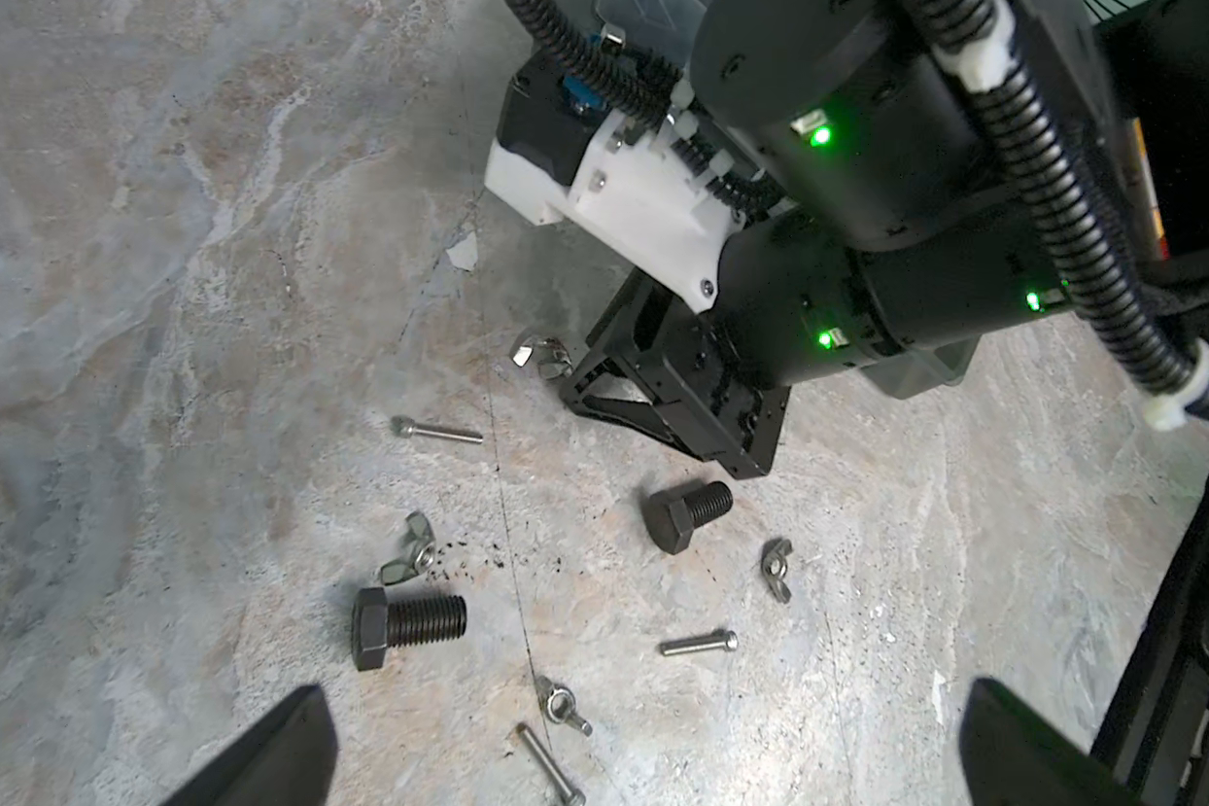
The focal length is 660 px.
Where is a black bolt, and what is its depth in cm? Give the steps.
Pixel: (426, 620)
Endpoints: (352, 629), (466, 629)
Span in pixels = 466 - 352 = 114 px
Physical span ~ 4.1 cm
Depth = focal length * physical span / span in pixels = 660 * 4.1 / 114 = 23.7 cm
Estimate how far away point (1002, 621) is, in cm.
36.0
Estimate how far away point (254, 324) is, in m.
0.283
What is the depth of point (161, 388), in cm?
26.2
